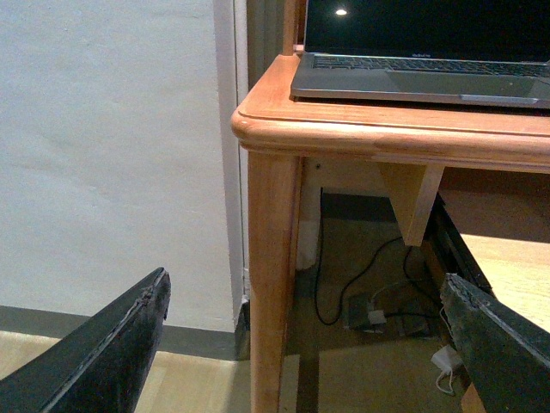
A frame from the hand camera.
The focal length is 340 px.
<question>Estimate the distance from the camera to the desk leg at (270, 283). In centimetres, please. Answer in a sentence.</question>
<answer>Looking through the camera, the desk leg at (270, 283) is about 34.9 cm away.</answer>
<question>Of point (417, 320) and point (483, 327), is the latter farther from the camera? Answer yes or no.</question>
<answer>No</answer>
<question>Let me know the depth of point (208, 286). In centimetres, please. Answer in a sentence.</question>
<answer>The z-distance from the camera to point (208, 286) is 78.8 cm.</answer>
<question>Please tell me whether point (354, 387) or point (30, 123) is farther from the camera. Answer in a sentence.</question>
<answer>In this photo, of point (354, 387) and point (30, 123), the more distant one is point (354, 387).</answer>
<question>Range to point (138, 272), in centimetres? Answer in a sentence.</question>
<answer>Point (138, 272) sits 79.2 cm from the camera.</answer>
